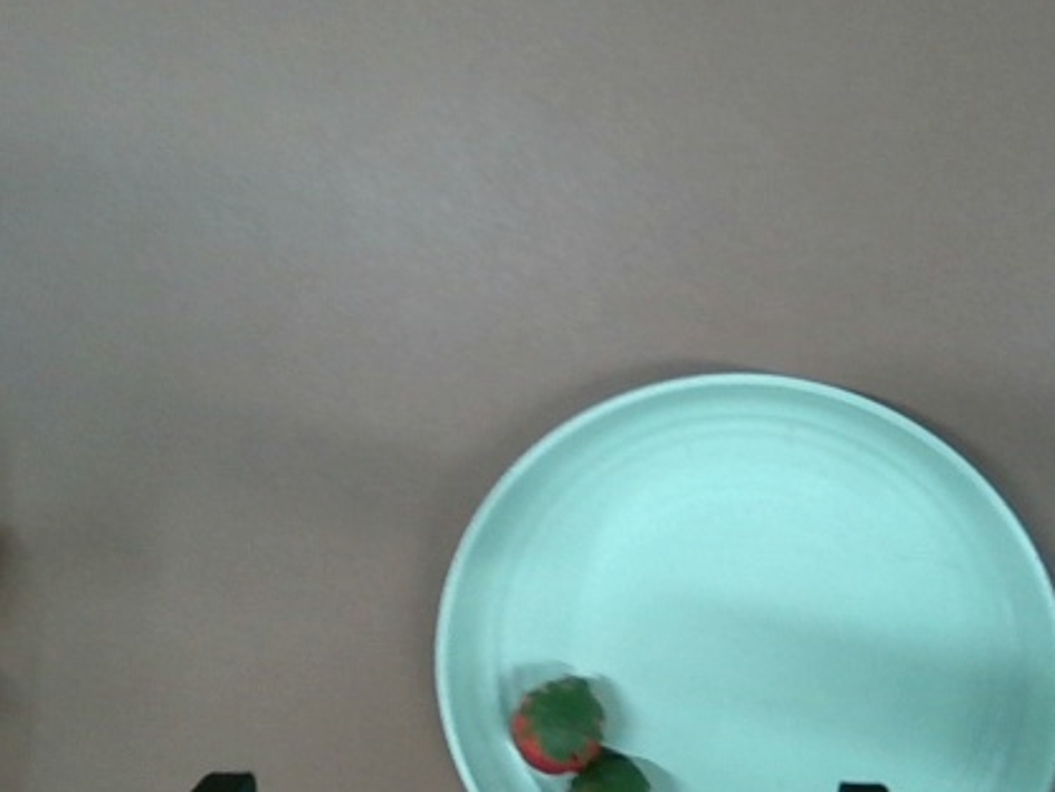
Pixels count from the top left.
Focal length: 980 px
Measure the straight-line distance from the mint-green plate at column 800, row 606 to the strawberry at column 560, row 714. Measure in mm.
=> 87mm.
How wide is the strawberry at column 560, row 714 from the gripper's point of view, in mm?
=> 31mm.
